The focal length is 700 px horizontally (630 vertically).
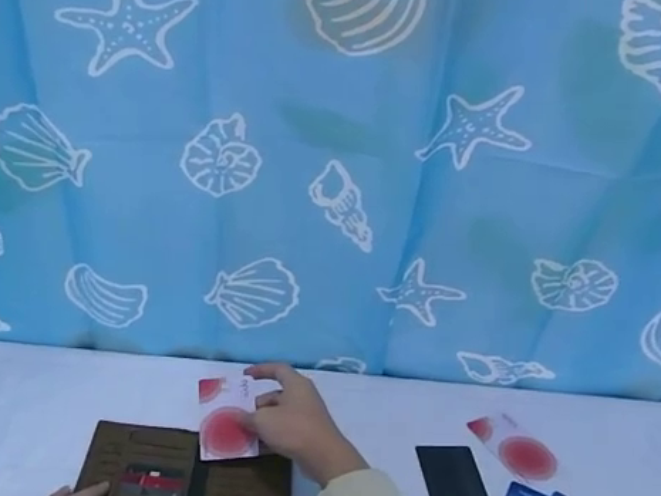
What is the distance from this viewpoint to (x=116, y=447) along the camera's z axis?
0.655m

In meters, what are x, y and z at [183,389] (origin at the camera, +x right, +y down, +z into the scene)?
(-0.154, 0.164, 0.733)

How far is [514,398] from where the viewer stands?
794 millimetres

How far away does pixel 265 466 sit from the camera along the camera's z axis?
651 millimetres

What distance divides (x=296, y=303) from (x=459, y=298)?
0.538ft

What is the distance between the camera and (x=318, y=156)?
2.051 feet

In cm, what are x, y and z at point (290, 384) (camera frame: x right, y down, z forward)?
(-3.8, 13.8, 65.5)

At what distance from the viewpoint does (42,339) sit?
762 mm

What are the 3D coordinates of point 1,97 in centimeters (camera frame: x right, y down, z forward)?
(-28.1, -14.2, 56.5)

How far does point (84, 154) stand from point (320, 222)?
22.9cm

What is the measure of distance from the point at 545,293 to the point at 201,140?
362 millimetres

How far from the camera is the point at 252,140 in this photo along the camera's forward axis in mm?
624

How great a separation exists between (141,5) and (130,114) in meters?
0.105

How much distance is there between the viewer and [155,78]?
563 mm

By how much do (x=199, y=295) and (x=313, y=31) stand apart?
323mm

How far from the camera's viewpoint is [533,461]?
715 mm

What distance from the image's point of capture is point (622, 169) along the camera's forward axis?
0.626 m
